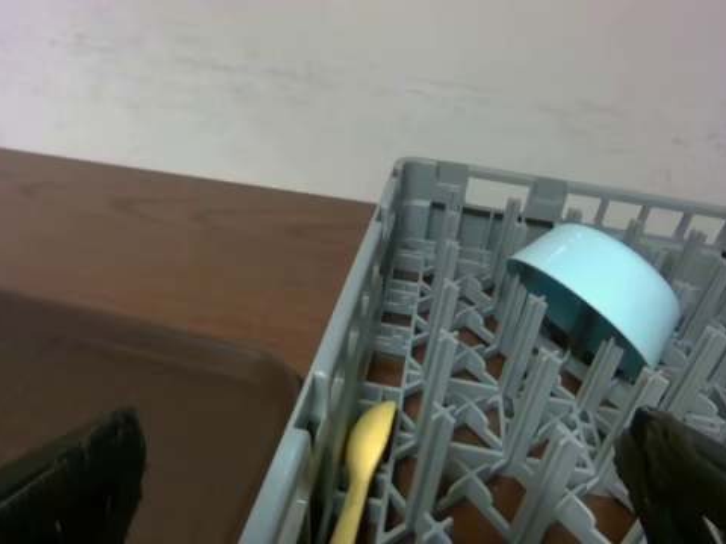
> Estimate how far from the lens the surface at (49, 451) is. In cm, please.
Approximately 7.9 cm.
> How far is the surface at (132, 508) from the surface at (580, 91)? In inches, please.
22.1 in
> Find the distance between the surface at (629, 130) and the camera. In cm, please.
Somewhere near 53.1 cm.
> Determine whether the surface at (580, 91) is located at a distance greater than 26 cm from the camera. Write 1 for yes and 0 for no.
1
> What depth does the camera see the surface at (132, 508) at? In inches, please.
Roughly 3.7 in.
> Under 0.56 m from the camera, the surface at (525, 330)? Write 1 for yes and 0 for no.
1
